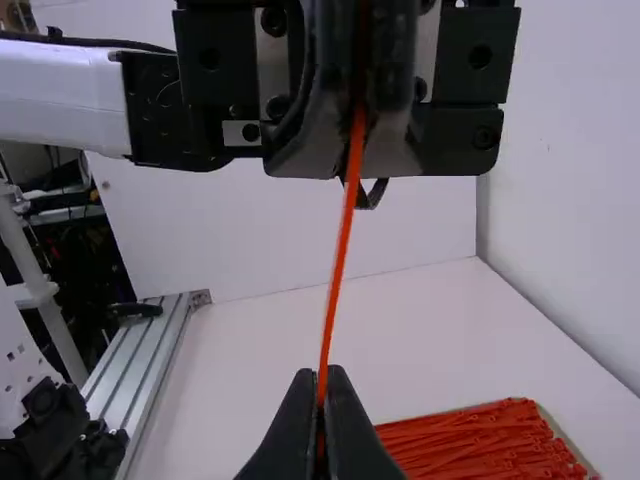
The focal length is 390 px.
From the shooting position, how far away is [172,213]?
31.42 inches

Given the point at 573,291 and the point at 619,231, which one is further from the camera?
the point at 573,291

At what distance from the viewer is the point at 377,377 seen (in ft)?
1.974

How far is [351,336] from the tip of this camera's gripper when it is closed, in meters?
0.623

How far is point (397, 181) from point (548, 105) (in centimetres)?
30.1

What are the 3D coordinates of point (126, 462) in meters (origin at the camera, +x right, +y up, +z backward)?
(-0.244, -0.273, -0.487)

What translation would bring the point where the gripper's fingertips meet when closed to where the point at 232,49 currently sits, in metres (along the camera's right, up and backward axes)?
(-0.028, 0.095, -0.026)

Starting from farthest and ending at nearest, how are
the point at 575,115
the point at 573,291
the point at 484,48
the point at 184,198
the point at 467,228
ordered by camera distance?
the point at 467,228, the point at 184,198, the point at 573,291, the point at 575,115, the point at 484,48

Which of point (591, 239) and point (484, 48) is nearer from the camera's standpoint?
point (484, 48)

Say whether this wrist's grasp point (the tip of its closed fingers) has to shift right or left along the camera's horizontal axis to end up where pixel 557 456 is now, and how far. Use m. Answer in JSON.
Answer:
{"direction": "right", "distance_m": 0.264}

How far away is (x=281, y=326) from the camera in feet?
2.496

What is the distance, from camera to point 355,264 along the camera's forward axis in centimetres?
88.6

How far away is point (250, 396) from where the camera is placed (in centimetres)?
59.9

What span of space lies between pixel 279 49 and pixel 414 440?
494 mm

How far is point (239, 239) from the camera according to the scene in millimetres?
833

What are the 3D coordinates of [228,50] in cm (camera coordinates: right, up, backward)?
(-2.9, 6.0, -12.1)

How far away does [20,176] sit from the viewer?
1433mm

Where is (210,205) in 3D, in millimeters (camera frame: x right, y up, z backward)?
(-226, 80, -800)

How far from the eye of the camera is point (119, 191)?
0.771m

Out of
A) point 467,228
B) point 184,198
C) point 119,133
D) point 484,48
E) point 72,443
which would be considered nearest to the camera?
point 484,48

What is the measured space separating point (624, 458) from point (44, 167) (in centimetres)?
191.6

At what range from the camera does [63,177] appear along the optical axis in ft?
5.285

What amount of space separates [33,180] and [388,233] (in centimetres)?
142.3

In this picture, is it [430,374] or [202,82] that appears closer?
[202,82]

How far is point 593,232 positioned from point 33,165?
5.893 ft

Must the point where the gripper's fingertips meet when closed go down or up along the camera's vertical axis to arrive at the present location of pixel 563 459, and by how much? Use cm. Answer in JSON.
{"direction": "down", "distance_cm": 20.5}

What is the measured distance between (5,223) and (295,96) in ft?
3.818
